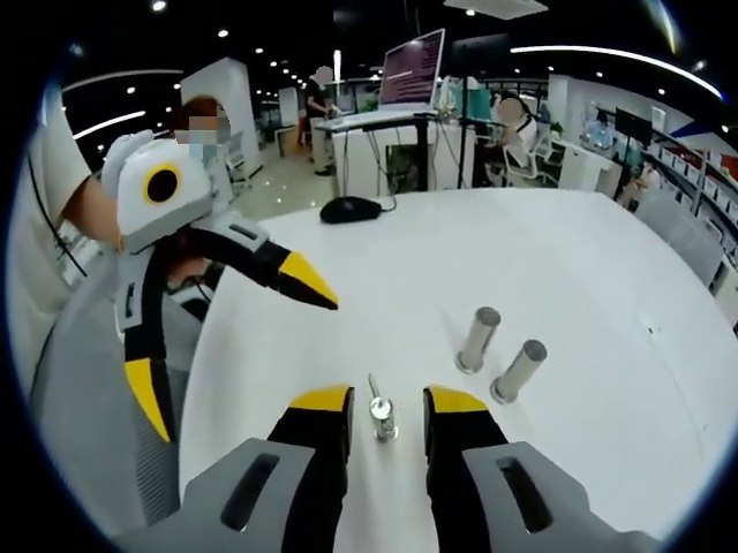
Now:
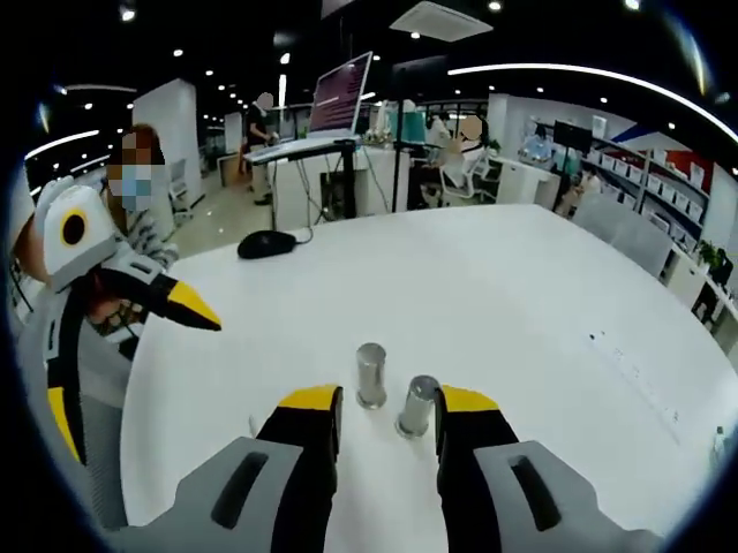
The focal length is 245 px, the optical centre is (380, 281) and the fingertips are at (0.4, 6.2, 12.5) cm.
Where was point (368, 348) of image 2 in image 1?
[483, 311]
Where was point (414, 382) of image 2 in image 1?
[526, 345]
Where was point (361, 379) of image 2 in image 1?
[470, 339]
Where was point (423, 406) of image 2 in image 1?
[528, 367]
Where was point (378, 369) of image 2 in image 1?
[491, 331]
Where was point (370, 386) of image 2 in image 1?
[477, 348]
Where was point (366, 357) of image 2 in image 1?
[481, 319]
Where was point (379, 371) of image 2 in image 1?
[491, 333]
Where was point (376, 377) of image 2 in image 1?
[486, 339]
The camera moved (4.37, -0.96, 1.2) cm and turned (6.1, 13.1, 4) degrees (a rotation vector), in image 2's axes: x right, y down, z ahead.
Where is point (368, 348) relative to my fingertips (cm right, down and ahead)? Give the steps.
Same point in image 1: (483, 311)
Lens distortion: too large to triangulate
Depth by eye ≈ 15.9 cm
Right of the camera ≈ -0.8 cm
Down from the camera ≈ 4.5 cm
Offset = (right, down, depth) − fingertips = (-0.8, 4.5, 15.9) − (0.4, 6.2, 12.5) = (-1.2, -1.7, 3.4) cm
Is that point where the fingertips would close? no
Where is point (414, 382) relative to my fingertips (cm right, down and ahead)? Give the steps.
Same point in image 1: (526, 345)
Lens distortion: too large to triangulate
Depth by eye ≈ 13.9 cm
Right of the camera ≈ 2.1 cm
Down from the camera ≈ 6.1 cm
Offset = (right, down, depth) − fingertips = (2.1, 6.1, 13.9) − (0.4, 6.2, 12.5) = (1.7, -0.1, 1.4) cm
Is that point where the fingertips would close? maybe
